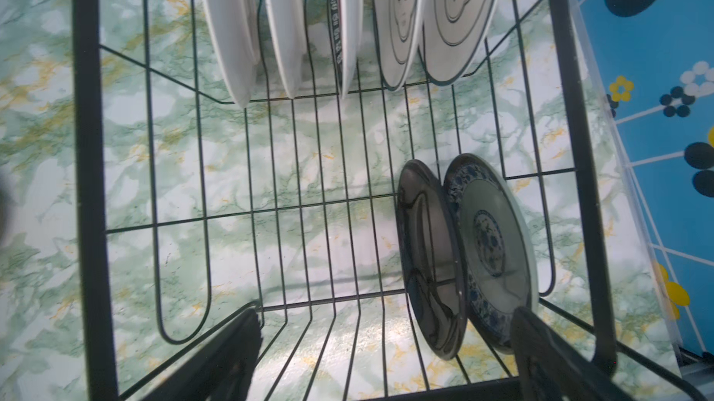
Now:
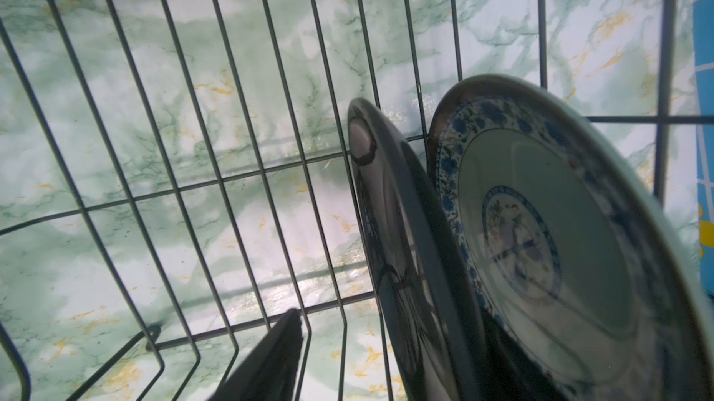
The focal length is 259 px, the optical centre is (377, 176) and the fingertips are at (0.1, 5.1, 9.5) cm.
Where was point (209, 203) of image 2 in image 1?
[309, 219]
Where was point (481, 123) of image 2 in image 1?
[468, 178]
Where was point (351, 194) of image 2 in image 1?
[395, 222]
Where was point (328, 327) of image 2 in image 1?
[369, 320]
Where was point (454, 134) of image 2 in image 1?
[456, 185]
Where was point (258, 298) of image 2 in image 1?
[331, 285]
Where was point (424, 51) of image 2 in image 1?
[441, 143]
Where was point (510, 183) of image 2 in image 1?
[486, 208]
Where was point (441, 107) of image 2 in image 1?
[448, 170]
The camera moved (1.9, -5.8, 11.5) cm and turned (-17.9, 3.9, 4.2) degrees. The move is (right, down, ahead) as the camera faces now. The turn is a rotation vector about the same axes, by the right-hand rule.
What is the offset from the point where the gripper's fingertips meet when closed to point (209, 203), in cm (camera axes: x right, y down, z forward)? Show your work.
Match in image 1: (309, 219)
Lens distortion: small
Without the rotation = (309, 219) rotated by (17.9, -3.9, -4.2) degrees = (291, 143)
Parallax in x = 291 − 209 = 82 px
Pixels from centre = 291 − 377 = -86 px
Depth = (focal length × move right − pixels from centre × move ahead) / parallax = (259 × 1.9 − (-86) × 11.5) / 82 = (492.1 − (-989)) / 82 = 1481.1 / 82 = 18.1 cm
Right of the camera ≈ -11.9 cm
Down from the camera ≈ 1.7 cm
From the fingertips = (right, down, depth) − fingertips = (-11.9, 1.7, 18.1) − (0.1, 5.1, 9.5) = (-12.0, -3.4, 8.6) cm
Is that point where the fingertips would close? no
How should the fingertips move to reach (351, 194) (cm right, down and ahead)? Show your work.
Match in image 1: (395, 222)
Lens distortion: small, but non-square pixels can throw off triangulation
Estimated depth ≈ 19.1 cm
Right of the camera = (x − centre x) × depth / focal length = (351 − 377) × 19.1 / 259 = -1.9 cm
Down from the camera = (y − centre y) × depth / focal length = (194 − 176) × 19.1 / 259 = 1.3 cm
From the fingertips = (right, down, depth) − fingertips = (-1.9, 1.3, 19.1) − (0.1, 5.1, 9.5) = (-2.0, -3.8, 9.6) cm
Is that point where the fingertips would close? no
